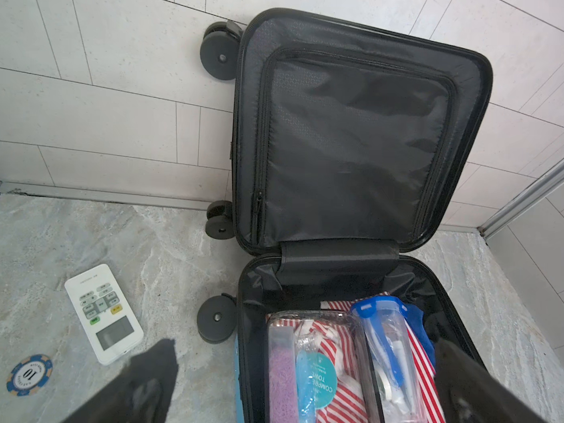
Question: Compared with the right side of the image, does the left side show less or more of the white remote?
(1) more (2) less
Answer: 1

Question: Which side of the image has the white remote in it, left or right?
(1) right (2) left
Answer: 2

